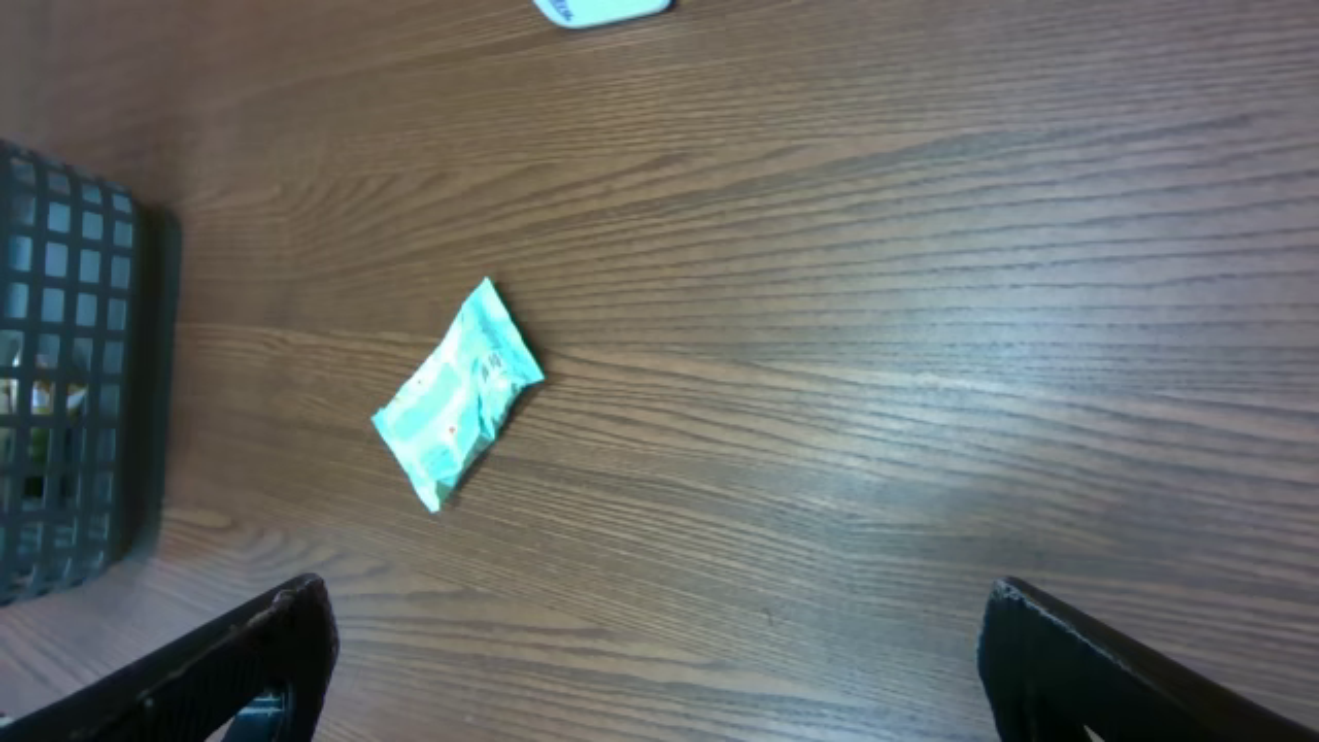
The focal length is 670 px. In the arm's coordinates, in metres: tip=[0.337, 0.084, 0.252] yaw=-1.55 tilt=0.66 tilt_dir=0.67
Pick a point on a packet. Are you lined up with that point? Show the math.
Packet: pixel (442, 419)
Spot straight below the gripper: (878, 480)
Offset right in the picture ≈ -0.264 m
Offset up in the picture ≈ 0.030 m
Picture right, in the arm's axes = (cos(yaw), sin(yaw)) = (cos(-1.55), sin(-1.55)) = (0.021, -1.000)
Picture up, in the arm's axes = (-sin(yaw), cos(yaw)) = (1.000, 0.021)
Move = offset right · picture right + offset up · picture up = -0.264 · (0.021, -1.000) + 0.030 · (1.000, 0.021) = (0.024, 0.265) m
Target = tip + move = (0.337, 0.084) + (0.024, 0.265) = (0.361, 0.349) m
Length of the move = √(0.024² + 0.265²) = 0.266 m
Lined up (within 0.02 m)? 0.266 ≥ 0.02, so no
